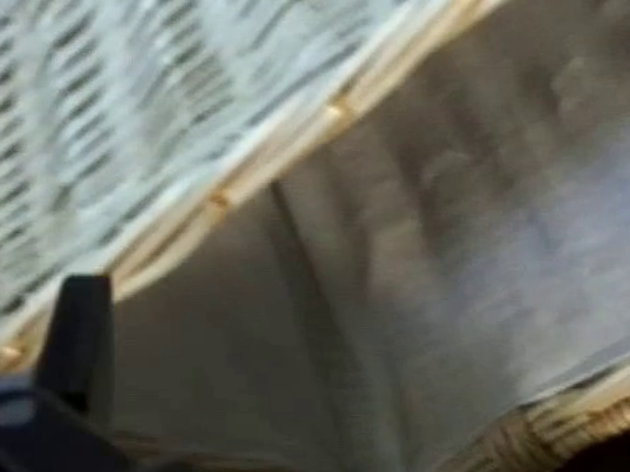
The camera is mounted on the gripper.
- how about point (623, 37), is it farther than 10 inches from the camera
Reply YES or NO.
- YES
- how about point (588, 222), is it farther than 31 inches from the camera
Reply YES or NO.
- NO
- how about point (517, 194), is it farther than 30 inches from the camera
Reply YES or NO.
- NO
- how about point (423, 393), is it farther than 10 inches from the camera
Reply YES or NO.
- YES
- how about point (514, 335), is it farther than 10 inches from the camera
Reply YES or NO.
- YES
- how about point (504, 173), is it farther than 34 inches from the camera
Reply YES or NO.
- NO
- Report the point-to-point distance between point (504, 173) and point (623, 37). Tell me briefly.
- Around 3.7 inches, point to point.
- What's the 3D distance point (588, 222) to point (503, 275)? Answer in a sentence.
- It comes to 2.0 inches.
